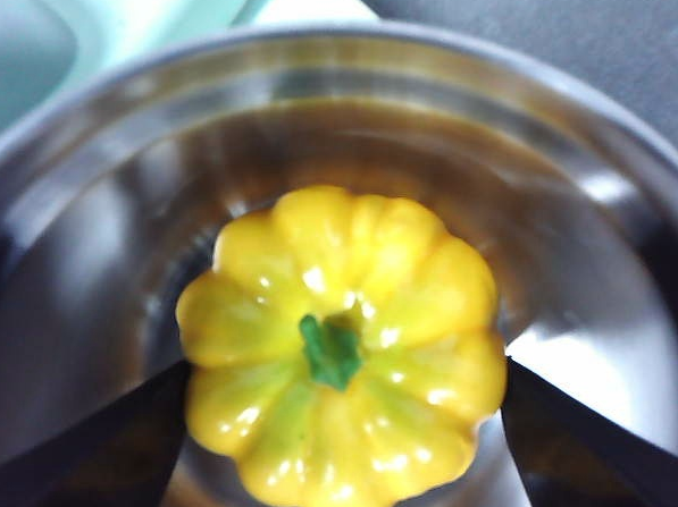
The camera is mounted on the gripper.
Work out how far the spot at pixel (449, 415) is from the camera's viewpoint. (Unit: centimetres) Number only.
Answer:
11.0
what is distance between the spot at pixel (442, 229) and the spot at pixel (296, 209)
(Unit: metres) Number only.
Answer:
0.034
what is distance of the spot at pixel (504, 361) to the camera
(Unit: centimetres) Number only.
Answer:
11.4
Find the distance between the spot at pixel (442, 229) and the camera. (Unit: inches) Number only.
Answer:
4.7
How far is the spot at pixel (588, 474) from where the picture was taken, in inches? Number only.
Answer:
3.2
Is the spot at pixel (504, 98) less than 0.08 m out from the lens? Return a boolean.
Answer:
false
